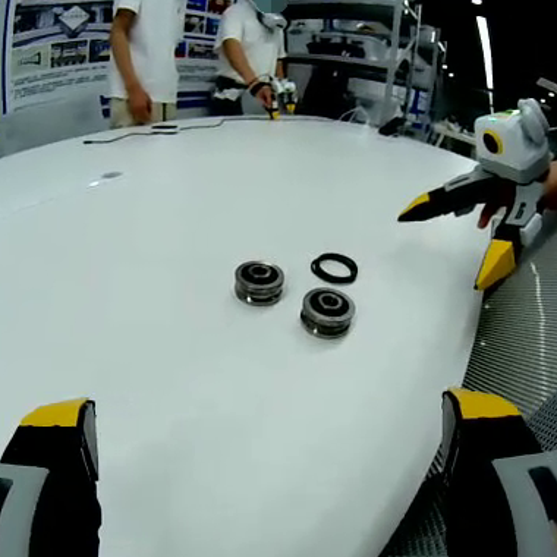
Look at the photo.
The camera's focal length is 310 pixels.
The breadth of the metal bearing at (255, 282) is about 4 cm.
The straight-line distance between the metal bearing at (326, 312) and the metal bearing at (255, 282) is 6 cm.
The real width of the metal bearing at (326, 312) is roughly 4 cm.
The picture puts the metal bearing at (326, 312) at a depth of 23 cm.
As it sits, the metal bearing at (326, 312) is 2 cm tall.
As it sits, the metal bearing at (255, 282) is 2 cm tall.
